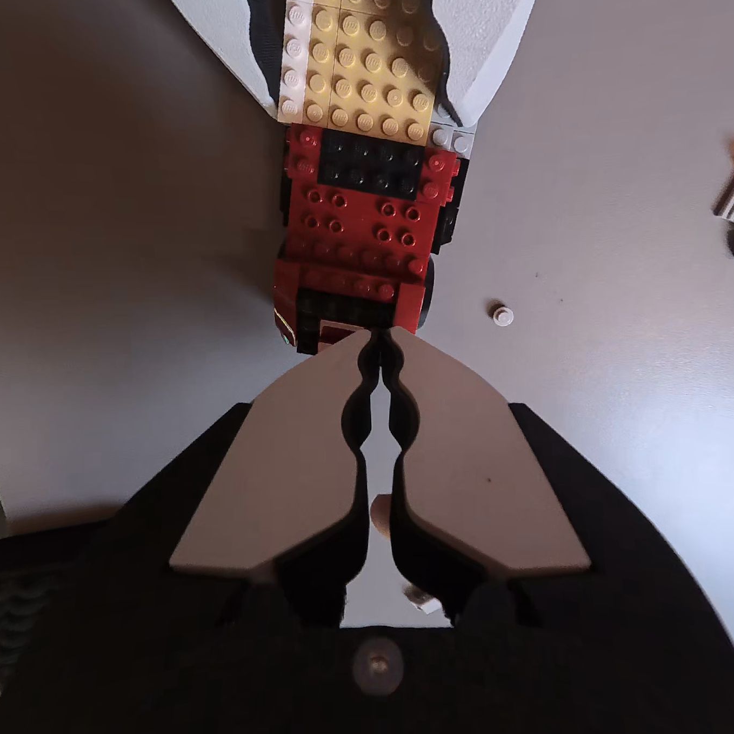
Input: Could you tell me how far apart point (383, 49) and the brick model located at (359, 156) really are in inches? Leave out the unit.
Output: 1.2
Input: Need the farther of point (694, 535) and the brick model located at (359, 156) from the camera.
Output: point (694, 535)
Input: Determine the distance from point (48, 418) to point (609, 48). Use inches. Leave out the unit.
Output: 10.9
Input: What's the 3D distance point (665, 381) to point (609, 27) in inches? Leave out the unit.
Output: 5.2
Input: Estimate depth: point (609, 48). Use inches. Leave out the unit.
Output: 5.5
